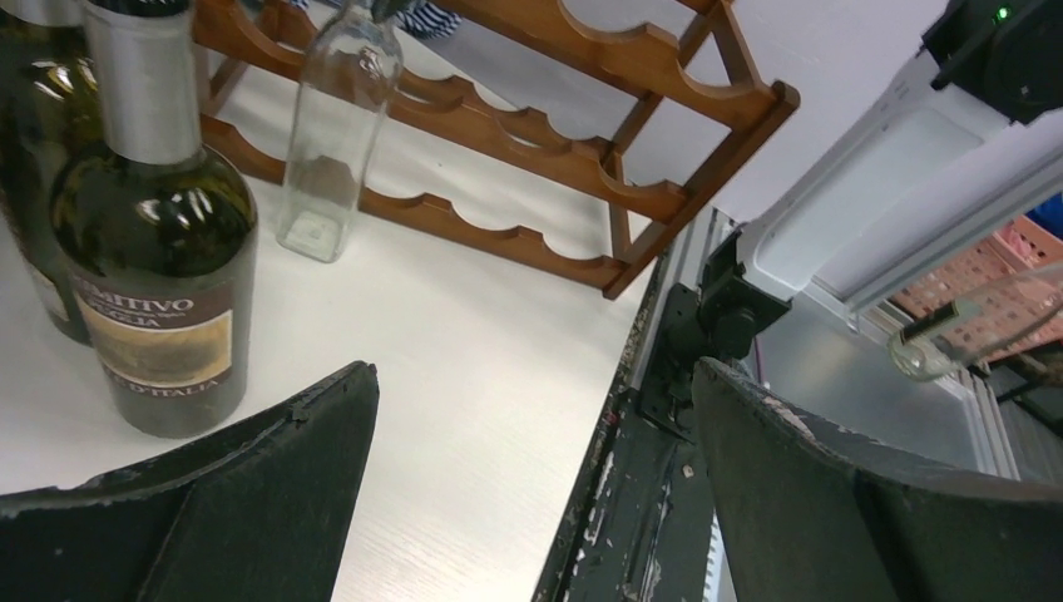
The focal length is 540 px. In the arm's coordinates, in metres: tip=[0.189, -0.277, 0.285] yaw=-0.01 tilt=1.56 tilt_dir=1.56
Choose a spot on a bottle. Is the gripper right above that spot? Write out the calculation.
Bottle: pixel (153, 206)
Where the gripper would land: (368, 578)
Offset right in the picture ~ -0.130 m
Offset up in the picture ~ 0.077 m
Picture right, in the arm's axes = (cos(yaw), sin(yaw)) = (cos(-0.01), sin(-0.01)) = (1.000, -0.010)
Picture up, in the arm's axes = (-sin(yaw), cos(yaw)) = (0.010, 1.000)
Move = offset right * picture right + offset up * picture up = -0.130 * (1.000, -0.010) + 0.077 * (0.010, 1.000) = (-0.129, 0.078) m
Target = tip + move = (0.189, -0.277) + (-0.129, 0.078) = (0.060, -0.199) m
Distance to move = sqrt((-0.129)**2 + 0.078**2) = 0.151 m
Lined up (within 0.02 m)? 0.151 >= 0.02, so no
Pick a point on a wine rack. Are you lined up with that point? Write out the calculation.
Wine rack: pixel (636, 59)
Where the gripper would land: (368, 578)
Offset right in the picture ~ 0.092 m
Offset up in the picture ~ 0.301 m
Picture right, in the arm's axes = (cos(yaw), sin(yaw)) = (cos(-0.01), sin(-0.01)) = (1.000, -0.010)
Picture up, in the arm's axes = (-sin(yaw), cos(yaw)) = (0.010, 1.000)
Move = offset right * picture right + offset up * picture up = 0.092 * (1.000, -0.010) + 0.301 * (0.010, 1.000) = (0.095, 0.300) m
Target = tip + move = (0.189, -0.277) + (0.095, 0.300) = (0.284, 0.023) m
Distance to move = sqrt(0.095**2 + 0.300**2) = 0.315 m
Lined up (within 0.02 m)? 0.315 >= 0.02, so no
